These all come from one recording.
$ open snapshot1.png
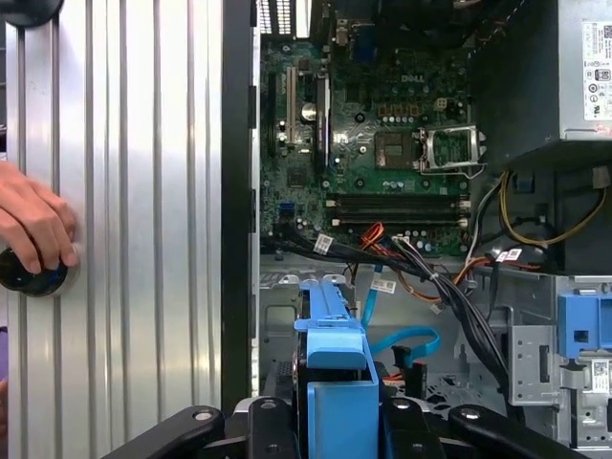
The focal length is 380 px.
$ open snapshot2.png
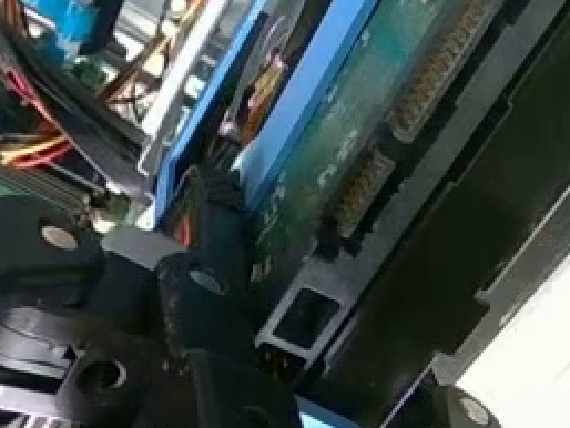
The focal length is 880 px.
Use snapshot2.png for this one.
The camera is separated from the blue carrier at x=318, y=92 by 138 mm.
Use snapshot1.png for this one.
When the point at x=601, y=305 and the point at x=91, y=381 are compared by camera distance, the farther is the point at x=91, y=381.
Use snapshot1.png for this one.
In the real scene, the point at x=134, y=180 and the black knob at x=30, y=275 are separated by 146 mm, point to point.
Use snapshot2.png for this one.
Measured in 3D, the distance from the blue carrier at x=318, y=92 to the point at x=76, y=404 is 61 mm.
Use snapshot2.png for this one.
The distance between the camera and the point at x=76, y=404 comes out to 104 mm.
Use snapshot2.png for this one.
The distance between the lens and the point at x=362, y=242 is 120 mm.
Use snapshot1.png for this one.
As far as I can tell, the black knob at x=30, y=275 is 389 mm from the camera.
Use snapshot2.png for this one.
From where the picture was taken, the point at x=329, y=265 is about 121 mm away.
